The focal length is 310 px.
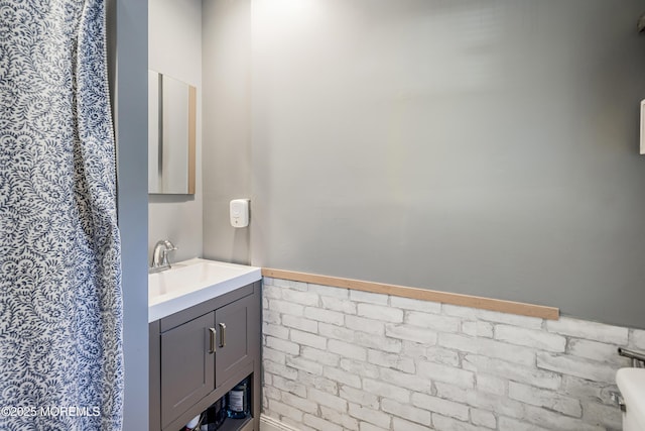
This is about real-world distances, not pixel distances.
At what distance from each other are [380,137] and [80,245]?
1276 millimetres

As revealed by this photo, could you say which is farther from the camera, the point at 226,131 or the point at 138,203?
the point at 226,131

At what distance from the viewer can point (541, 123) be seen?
4.12 feet

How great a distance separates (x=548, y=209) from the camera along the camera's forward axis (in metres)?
1.25

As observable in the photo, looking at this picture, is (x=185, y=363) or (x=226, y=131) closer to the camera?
(x=185, y=363)

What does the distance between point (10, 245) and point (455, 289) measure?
61.5 inches

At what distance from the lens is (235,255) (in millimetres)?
2035

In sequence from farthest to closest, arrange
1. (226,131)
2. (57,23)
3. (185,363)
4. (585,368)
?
(226,131) > (185,363) > (585,368) > (57,23)

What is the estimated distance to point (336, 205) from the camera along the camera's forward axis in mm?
1683

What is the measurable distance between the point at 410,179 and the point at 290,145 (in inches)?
28.2

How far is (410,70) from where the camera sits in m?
1.49

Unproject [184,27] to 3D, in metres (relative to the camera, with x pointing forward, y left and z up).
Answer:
(2.03, 0.89, 1.21)

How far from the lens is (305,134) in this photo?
1756 millimetres

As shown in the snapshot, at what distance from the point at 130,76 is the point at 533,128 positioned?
4.94 ft

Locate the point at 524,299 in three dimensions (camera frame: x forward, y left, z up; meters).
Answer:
(1.30, -0.84, -0.35)

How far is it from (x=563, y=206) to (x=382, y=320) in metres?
0.92

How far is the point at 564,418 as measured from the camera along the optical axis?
1.24m

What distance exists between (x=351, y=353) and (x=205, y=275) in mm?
1022

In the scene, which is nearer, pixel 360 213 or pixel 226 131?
pixel 360 213

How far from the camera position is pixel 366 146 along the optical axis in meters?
1.59

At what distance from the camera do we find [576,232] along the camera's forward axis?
1214 mm

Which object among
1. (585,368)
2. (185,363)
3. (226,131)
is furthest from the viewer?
(226,131)

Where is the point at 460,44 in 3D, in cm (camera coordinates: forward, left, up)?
(138, -61, 75)
